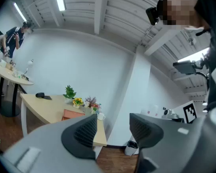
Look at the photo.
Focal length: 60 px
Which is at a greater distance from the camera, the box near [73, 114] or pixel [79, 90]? pixel [79, 90]
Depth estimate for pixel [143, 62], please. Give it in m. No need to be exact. 1.34 meters
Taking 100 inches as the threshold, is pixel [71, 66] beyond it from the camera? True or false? false
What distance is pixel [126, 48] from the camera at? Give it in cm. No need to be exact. 148 centimeters
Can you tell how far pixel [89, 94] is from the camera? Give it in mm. 1371 millimeters
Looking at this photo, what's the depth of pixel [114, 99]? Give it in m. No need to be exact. 1.42 meters
